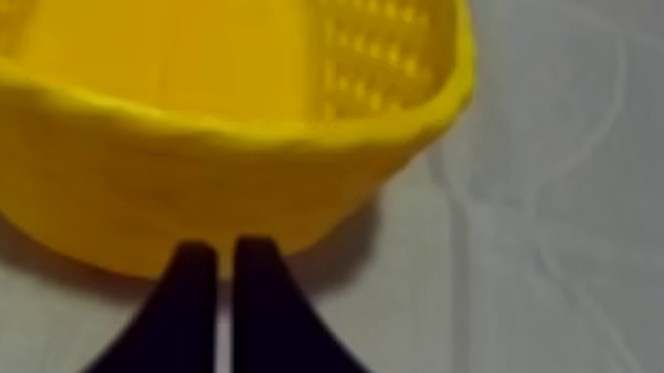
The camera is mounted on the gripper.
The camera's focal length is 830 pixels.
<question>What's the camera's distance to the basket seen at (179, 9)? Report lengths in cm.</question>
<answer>36.9cm.</answer>
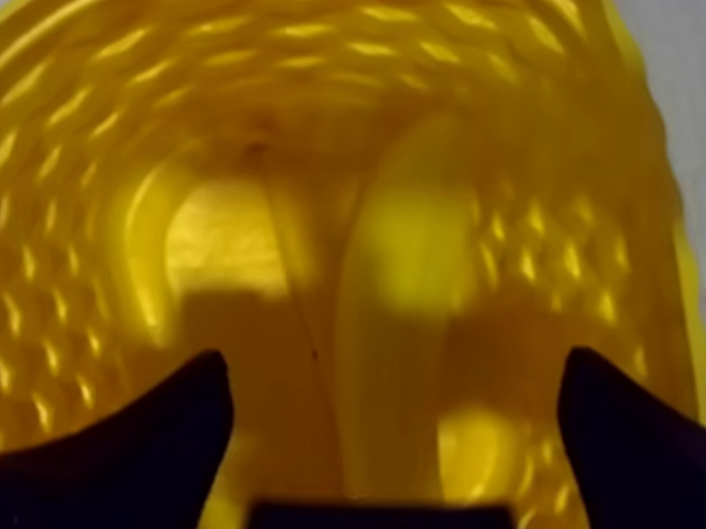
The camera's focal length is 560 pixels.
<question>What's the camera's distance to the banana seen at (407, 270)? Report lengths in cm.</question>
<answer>20.1cm.</answer>
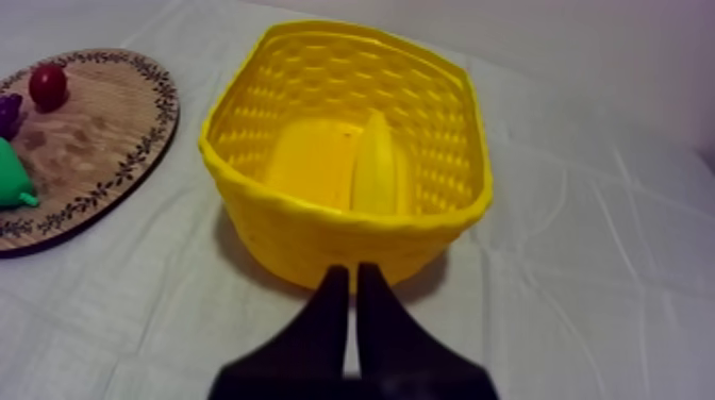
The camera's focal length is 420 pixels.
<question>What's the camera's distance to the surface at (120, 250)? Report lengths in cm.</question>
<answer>27.0cm.</answer>
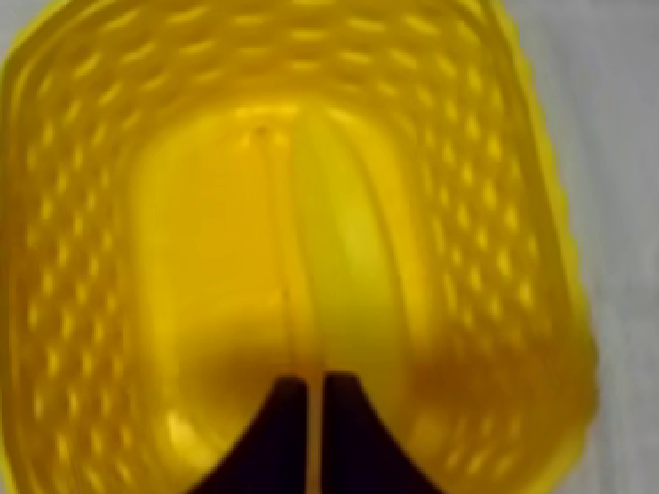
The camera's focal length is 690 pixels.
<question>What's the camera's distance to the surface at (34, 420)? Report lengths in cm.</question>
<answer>20.3cm.</answer>
